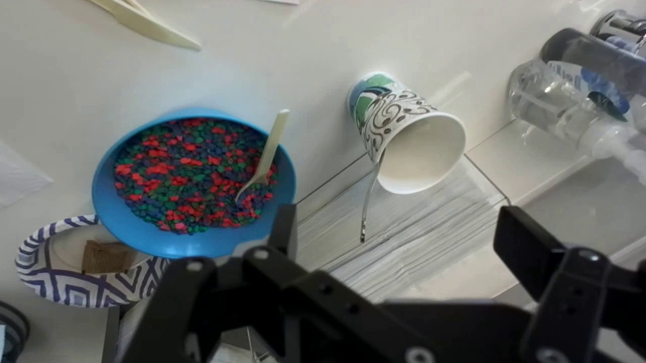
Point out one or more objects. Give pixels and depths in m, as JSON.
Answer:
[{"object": "metal spoon", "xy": [364, 221], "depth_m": 0.429}, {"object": "pale patterned paper cup", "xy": [393, 118], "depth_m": 0.311}, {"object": "pale spoon", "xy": [272, 143], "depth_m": 0.316}, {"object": "blue bowl", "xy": [186, 246], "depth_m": 0.388}]

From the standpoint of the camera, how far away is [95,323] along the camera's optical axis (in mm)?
507

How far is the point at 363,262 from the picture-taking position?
391 mm

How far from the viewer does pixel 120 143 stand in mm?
281

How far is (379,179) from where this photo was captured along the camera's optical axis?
1.080 ft

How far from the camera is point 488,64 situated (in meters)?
0.43

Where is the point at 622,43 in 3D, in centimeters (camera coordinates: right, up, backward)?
(33.3, 15.7, -41.7)

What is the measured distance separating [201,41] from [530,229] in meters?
0.29

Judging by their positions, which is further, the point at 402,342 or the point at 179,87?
the point at 179,87

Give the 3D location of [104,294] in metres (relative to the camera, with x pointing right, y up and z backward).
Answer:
(-0.262, -0.132, -0.439)

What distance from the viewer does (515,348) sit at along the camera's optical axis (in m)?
0.08

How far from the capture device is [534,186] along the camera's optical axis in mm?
442

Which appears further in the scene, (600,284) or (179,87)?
(179,87)

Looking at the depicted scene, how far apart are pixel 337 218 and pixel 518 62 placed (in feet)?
0.94

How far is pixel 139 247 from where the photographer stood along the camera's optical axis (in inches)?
14.02

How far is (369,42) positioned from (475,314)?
1.050 feet

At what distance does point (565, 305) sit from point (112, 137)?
0.37 metres

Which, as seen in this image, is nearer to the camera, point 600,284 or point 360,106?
point 600,284
